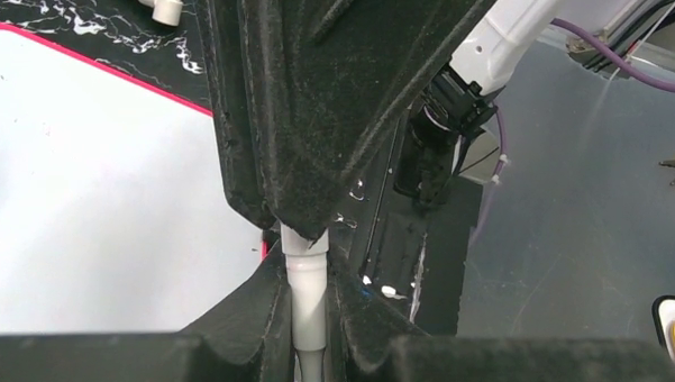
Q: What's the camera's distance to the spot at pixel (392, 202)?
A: about 610 mm
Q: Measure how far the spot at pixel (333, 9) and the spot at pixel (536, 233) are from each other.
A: about 614 mm
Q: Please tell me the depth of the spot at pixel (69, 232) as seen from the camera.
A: about 366 mm
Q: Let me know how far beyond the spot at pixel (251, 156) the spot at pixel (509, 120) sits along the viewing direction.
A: about 610 mm
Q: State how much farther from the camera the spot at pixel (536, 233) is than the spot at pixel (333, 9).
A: about 550 mm
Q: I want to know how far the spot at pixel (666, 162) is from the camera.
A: about 742 mm
